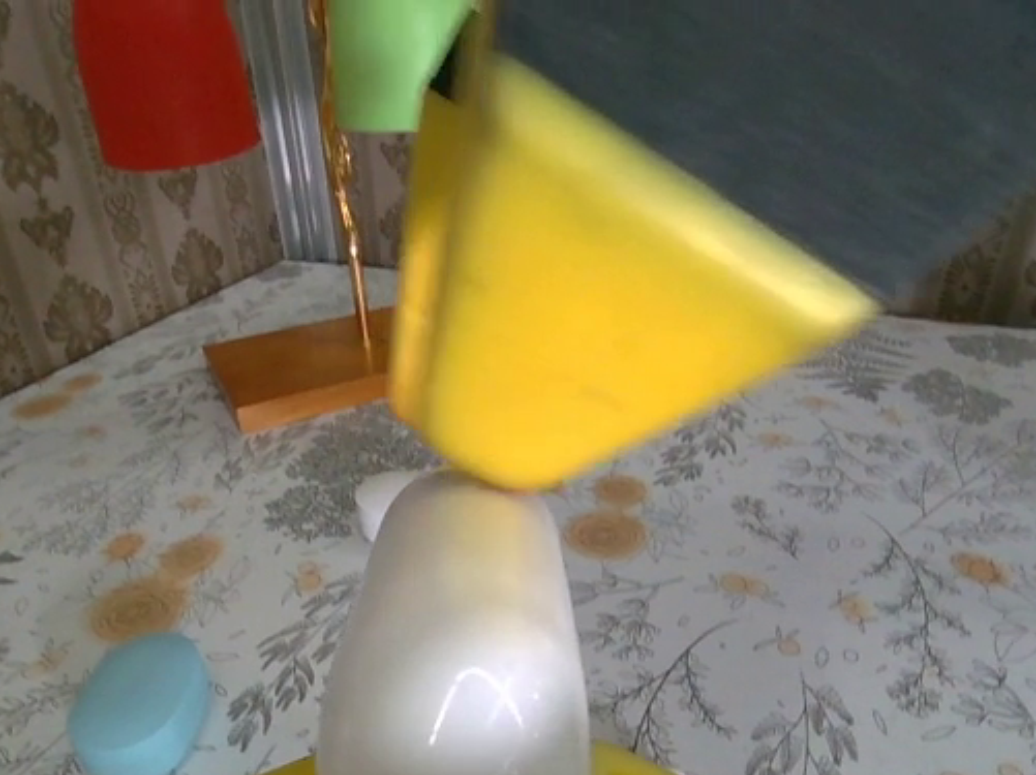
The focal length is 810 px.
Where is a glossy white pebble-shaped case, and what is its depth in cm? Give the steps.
Position in the image: (458, 705)
Opposite edges: (319, 731), (590, 731)
Apparent span = 590 - 319 = 271 px
True span ≈ 2.0 cm
Distance from the camera = focal length · true span / apparent span = 810 · 2.0 / 271 = 6.0 cm
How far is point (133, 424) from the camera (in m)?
0.528
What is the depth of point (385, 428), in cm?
50.0
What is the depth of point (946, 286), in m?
0.622
